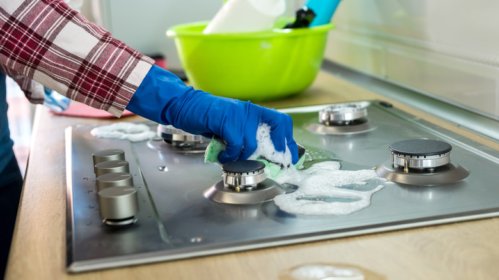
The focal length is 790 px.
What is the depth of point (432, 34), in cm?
131.0
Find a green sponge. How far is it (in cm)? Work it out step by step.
Location: (269, 164)
Edges: (206, 150), (302, 164)
Apparent size = sqrt((302 - 206)^2 + (164 - 150)^2) = 97 px
Actual size: about 12.5 cm
Depth = focal length * actual size / apparent size = 790 * 12.5 / 97 = 101.8 cm
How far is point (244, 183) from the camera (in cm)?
91.4
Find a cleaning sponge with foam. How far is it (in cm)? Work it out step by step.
Location: (260, 153)
Edges: (208, 146), (303, 158)
Apparent size = sqrt((303 - 208)^2 + (158 - 146)^2) = 96 px
Actual size: about 12.3 cm
Depth = focal length * actual size / apparent size = 790 * 12.3 / 96 = 101.2 cm
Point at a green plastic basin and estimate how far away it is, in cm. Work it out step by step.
Location: (251, 60)
Edges: (180, 59), (321, 61)
Apparent size = sqrt((321 - 180)^2 + (61 - 59)^2) = 141 px
Actual size: about 24.7 cm
Depth = focal length * actual size / apparent size = 790 * 24.7 / 141 = 138.4 cm
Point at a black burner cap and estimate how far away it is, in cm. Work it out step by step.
Location: (420, 147)
Edges: (389, 147), (451, 147)
Apparent size = 451 - 389 = 62 px
Actual size: about 7.7 cm
Depth = focal length * actual size / apparent size = 790 * 7.7 / 62 = 98.1 cm
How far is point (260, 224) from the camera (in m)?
0.844
